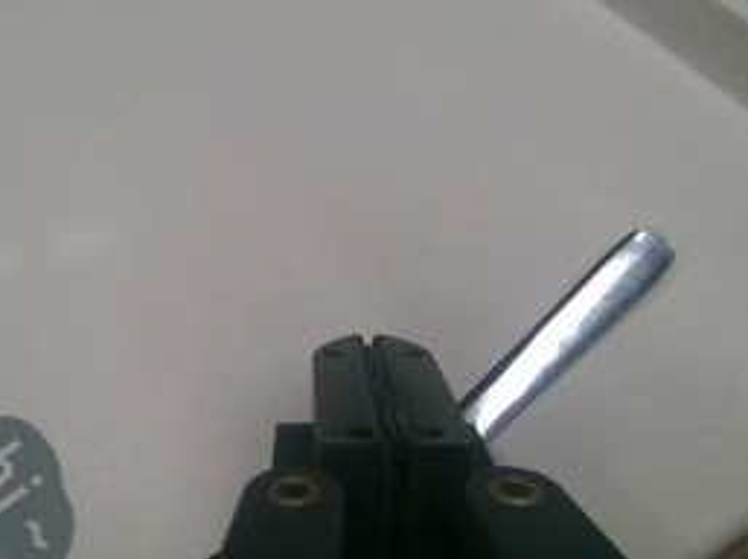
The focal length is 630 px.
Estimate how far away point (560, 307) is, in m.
0.122
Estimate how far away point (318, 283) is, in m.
0.129
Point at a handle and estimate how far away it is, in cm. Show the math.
Pixel: (569, 327)
Edges: (548, 312), (587, 352)
Apparent size = √((587 − 548)² + (352 − 312)²) = 56 px
Real size ≈ 1.0 cm
Depth = focal length × real size ÷ apparent size = 630 × 1.0 ÷ 56 = 11.2 cm
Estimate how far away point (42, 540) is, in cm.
10.8
